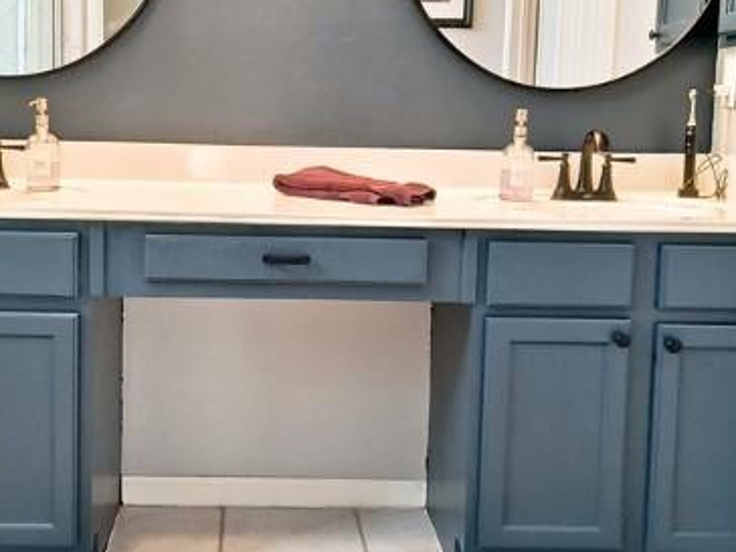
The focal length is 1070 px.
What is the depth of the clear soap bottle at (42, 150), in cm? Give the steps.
Opposite edges: (42, 97), (42, 192)
Real span ≈ 22.3 cm
Span in pixels = 192 - 97 = 95 px
Distance from the camera = focal length * real span / span in pixels = 1070 * 22.3 / 95 = 251.2 cm
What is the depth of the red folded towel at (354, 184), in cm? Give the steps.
Opposite edges: (272, 179), (436, 193)
Real span ≈ 37.2 cm
Span in pixels = sqrt((436 - 272)^2 + (193 - 179)^2) = 165 px
Distance from the camera = focal length * real span / span in pixels = 1070 * 37.2 / 165 = 241.2 cm
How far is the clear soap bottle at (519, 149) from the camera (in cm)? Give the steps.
Opposite edges: (520, 107), (516, 202)
Real span ≈ 22.5 cm
Span in pixels = sqrt((520 - 516)^2 + (202 - 107)^2) = 95 px
Distance from the camera = focal length * real span / span in pixels = 1070 * 22.5 / 95 = 253.4 cm
